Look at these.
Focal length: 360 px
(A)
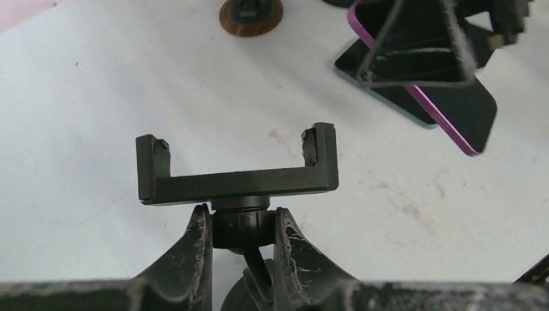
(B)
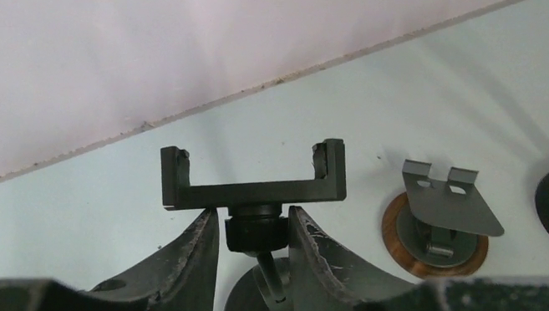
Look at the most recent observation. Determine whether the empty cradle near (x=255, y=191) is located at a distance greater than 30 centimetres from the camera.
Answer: No
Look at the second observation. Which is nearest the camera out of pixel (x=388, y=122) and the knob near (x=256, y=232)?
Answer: The knob near (x=256, y=232)
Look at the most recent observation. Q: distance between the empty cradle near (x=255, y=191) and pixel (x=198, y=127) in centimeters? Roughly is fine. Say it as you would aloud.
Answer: Thirty-two centimetres
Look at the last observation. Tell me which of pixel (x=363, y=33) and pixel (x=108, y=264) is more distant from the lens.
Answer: Pixel (x=363, y=33)
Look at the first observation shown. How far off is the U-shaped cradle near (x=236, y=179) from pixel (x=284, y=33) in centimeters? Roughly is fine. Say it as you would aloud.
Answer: Forty-two centimetres
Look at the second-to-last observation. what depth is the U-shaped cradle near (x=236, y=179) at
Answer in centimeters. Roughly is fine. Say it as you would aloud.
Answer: Thirteen centimetres
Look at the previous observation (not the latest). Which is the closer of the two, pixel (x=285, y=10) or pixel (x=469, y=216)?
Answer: Pixel (x=469, y=216)
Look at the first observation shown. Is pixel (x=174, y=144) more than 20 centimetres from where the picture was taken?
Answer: Yes
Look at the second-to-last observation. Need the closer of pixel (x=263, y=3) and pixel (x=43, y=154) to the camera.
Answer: Pixel (x=43, y=154)
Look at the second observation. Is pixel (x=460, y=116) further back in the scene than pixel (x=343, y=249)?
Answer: Yes
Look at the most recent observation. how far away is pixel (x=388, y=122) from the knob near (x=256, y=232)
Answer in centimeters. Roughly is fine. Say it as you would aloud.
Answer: Thirty-two centimetres
